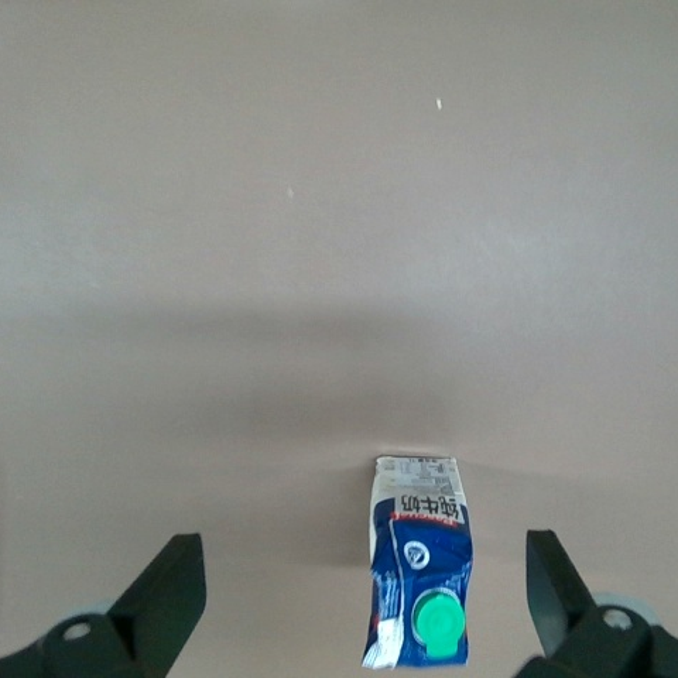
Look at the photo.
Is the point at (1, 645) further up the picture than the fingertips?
no
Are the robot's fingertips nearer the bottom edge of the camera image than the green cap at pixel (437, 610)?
no
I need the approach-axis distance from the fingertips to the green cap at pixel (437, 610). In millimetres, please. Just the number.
152
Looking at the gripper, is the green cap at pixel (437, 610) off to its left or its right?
right
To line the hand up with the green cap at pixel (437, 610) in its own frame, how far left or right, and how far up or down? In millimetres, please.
right: 33; down: 122
